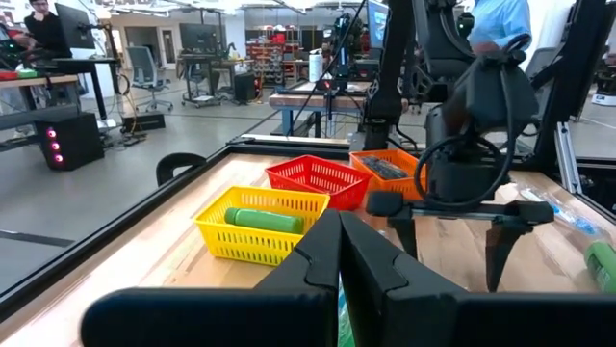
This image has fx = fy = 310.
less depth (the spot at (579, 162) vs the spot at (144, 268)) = the spot at (144, 268)
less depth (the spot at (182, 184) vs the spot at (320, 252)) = the spot at (320, 252)
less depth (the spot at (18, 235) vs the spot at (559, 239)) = the spot at (559, 239)
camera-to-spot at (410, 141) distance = 78.1 cm
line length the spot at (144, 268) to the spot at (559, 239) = 56.1 cm
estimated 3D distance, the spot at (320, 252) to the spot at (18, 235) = 258.8 cm
